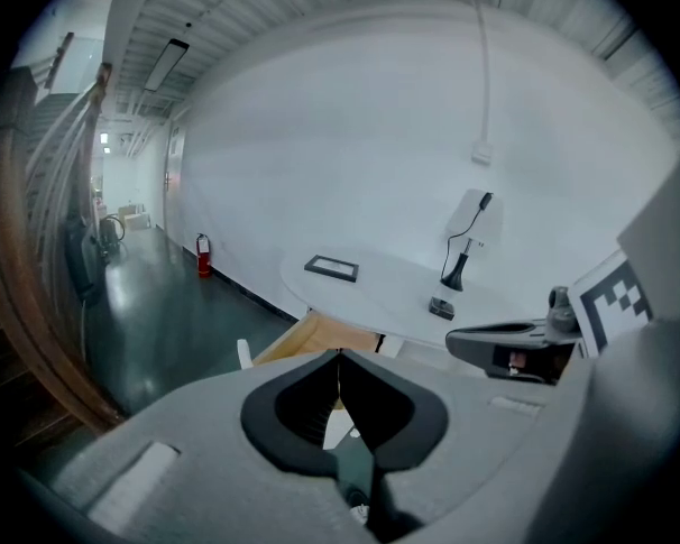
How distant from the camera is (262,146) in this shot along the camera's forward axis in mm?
962

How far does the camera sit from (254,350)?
39.99 inches

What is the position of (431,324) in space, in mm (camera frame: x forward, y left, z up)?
(354, -210, -123)

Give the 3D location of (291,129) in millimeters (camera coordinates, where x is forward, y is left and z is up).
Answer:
(844, 308, 888)

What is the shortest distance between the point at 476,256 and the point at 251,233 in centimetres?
143.4

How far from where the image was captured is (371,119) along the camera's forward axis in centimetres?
66.2

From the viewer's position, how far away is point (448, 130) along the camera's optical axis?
0.546 m

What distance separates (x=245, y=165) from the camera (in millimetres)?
1065

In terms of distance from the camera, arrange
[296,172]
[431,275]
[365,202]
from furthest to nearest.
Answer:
[296,172] → [365,202] → [431,275]

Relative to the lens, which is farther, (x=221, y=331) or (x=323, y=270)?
(x=221, y=331)

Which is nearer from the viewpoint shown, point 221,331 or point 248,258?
point 221,331

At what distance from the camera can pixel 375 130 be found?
675 mm

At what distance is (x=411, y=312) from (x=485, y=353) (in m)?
0.274

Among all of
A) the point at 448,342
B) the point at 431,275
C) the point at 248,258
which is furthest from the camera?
the point at 248,258

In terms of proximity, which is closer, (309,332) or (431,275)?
(309,332)

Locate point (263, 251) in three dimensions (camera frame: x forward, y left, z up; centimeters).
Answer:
(119.7, 57.3, 14.9)

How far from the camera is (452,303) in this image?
473 millimetres

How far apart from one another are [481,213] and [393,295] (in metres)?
0.395

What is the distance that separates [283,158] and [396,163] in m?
0.699

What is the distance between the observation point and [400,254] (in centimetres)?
80.3

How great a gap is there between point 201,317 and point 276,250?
84.5cm

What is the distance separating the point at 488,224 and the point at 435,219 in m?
0.280

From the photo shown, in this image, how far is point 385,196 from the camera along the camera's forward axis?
0.756 metres
